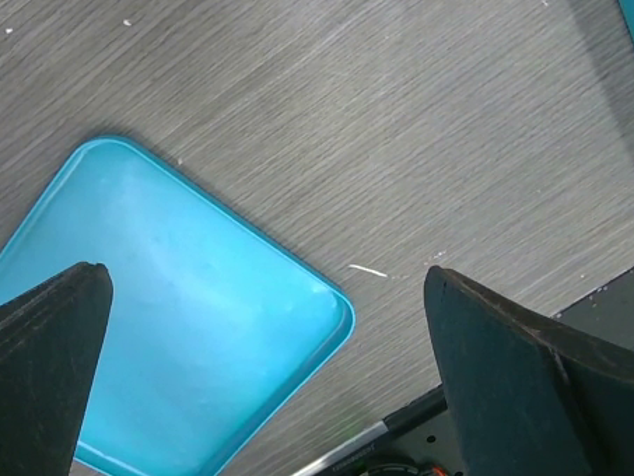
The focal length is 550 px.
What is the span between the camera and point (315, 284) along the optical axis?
32.2cm

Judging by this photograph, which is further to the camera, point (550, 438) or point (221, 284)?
point (221, 284)

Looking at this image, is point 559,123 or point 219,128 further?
point 559,123

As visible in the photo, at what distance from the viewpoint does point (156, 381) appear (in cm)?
33.3

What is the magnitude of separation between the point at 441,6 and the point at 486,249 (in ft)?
0.463

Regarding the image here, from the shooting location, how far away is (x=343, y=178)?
0.984 feet

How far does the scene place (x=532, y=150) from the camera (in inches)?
12.22

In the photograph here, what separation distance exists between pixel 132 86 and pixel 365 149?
0.125 m

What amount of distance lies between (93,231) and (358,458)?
231 mm

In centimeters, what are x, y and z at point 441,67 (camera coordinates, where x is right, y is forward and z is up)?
(6.4, 28.4, 8.8)

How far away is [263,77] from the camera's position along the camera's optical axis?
0.272 meters

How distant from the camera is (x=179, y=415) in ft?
1.134

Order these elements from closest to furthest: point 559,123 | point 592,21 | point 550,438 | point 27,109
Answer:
point 550,438, point 27,109, point 592,21, point 559,123

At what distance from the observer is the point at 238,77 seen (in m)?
0.270

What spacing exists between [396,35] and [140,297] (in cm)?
19.8

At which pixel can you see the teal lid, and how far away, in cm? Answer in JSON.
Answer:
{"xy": [151, 315], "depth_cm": 31.4}

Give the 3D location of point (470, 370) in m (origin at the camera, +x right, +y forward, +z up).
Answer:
(0.032, 0.119, -0.028)

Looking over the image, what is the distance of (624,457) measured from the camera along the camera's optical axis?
7.0cm
